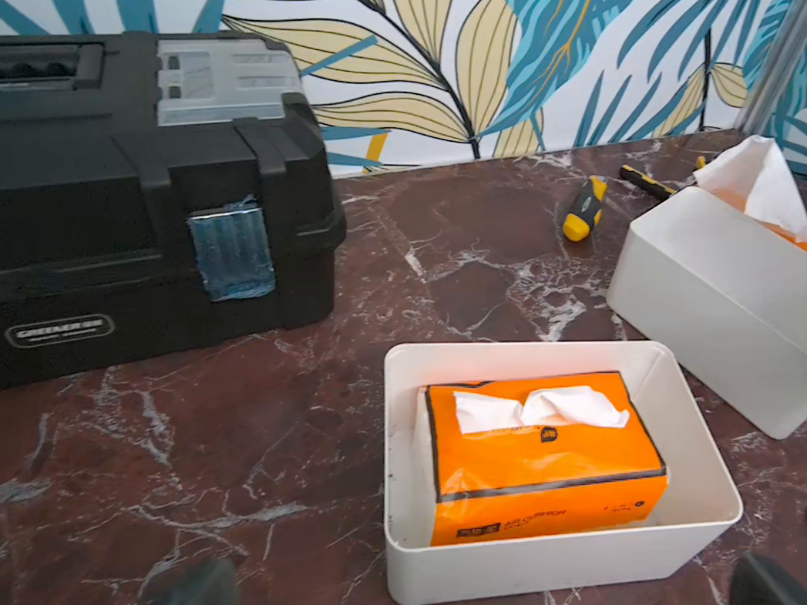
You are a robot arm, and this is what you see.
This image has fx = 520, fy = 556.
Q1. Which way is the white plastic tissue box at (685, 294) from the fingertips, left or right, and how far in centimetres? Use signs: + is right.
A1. 18.4

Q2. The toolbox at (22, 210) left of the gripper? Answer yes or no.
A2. Yes.

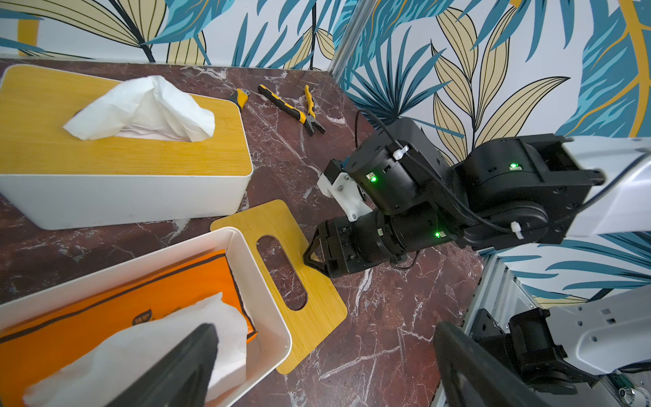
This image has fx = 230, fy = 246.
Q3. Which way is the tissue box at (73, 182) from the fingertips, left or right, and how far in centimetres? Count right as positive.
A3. -22.1

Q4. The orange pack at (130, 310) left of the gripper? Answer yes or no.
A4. Yes.

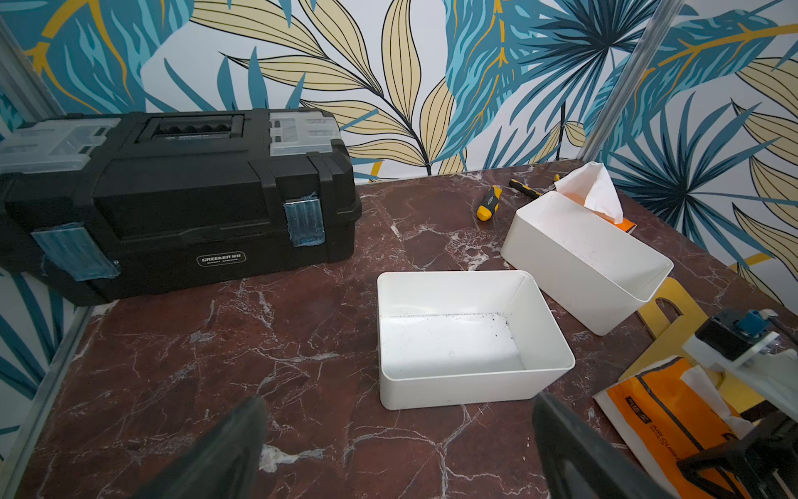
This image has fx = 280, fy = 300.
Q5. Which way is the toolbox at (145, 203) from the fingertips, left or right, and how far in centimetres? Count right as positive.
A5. -28.7

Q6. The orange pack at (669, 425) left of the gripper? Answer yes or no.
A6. No.

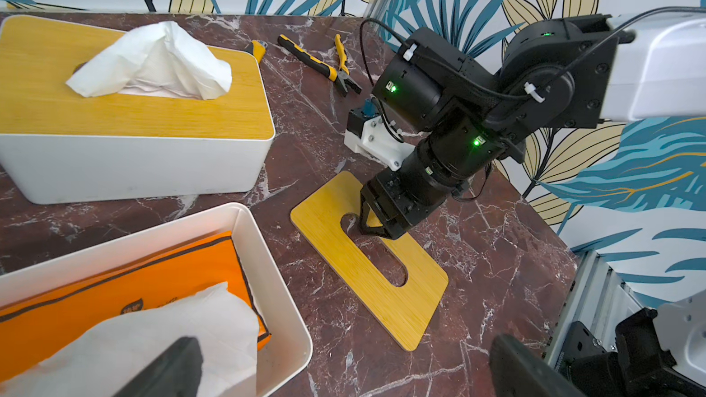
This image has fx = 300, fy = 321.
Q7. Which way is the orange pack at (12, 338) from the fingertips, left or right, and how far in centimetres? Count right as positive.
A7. -18.6

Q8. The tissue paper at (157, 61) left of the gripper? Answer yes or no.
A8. Yes.

